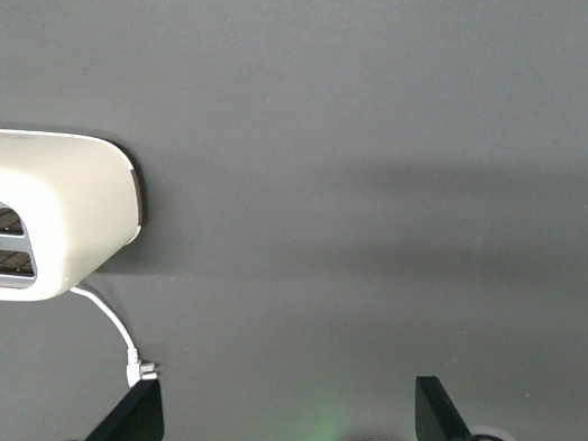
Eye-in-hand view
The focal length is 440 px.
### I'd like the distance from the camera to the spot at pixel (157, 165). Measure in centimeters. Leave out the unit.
51.5

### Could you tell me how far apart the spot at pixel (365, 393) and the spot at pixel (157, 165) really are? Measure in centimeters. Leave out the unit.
40.7

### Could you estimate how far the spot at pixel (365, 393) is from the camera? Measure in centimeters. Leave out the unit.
59.4

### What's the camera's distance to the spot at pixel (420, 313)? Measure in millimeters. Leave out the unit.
536

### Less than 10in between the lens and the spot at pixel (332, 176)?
No

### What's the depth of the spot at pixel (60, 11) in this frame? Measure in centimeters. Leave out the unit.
46.9

